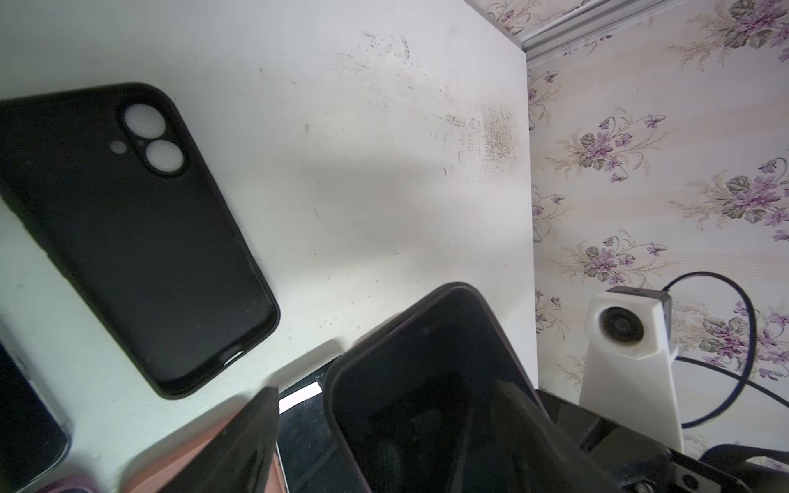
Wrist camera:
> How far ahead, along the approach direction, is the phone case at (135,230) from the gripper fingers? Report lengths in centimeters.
7.0 cm
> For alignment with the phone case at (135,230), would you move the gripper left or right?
left
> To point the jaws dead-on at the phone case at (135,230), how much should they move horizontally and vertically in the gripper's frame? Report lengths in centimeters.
left by 13.3 cm / up by 2.8 cm
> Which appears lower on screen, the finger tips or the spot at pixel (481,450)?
the spot at pixel (481,450)
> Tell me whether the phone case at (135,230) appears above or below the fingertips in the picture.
above
